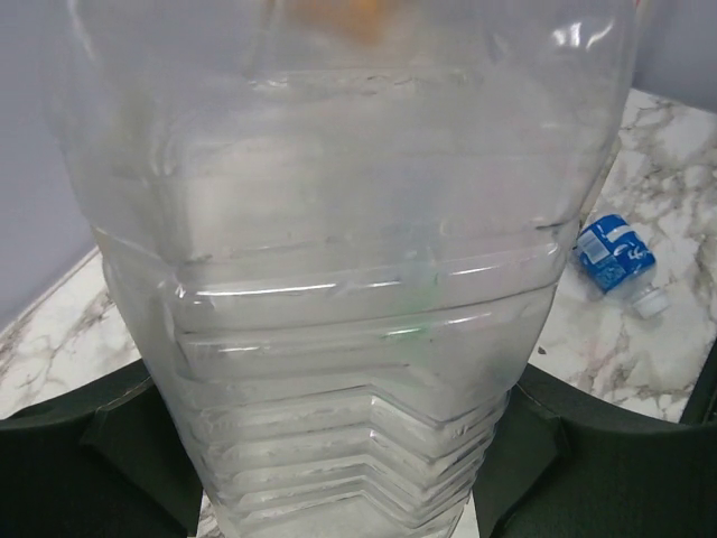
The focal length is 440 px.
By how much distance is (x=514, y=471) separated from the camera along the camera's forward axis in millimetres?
89

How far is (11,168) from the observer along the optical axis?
1.665 ft

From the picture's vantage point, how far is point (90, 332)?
0.56 m

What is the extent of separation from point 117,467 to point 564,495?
0.07 metres

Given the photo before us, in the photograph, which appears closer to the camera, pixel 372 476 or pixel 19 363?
pixel 372 476

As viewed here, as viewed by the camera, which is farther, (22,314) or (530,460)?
(22,314)

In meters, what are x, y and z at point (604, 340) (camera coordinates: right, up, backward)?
(0.265, -0.072, -0.478)

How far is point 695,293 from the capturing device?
1.612 ft

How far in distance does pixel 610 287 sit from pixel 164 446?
0.50 metres

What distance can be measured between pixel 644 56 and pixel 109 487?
844mm

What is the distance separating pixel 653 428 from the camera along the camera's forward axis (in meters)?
0.06

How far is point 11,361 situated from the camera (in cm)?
55.4

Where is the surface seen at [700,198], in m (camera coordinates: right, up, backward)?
(0.430, 0.096, -0.551)

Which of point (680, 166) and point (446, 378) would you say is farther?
point (680, 166)

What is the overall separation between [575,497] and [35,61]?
0.63 m

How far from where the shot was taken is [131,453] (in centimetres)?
8.1

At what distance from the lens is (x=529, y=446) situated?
8.2 cm
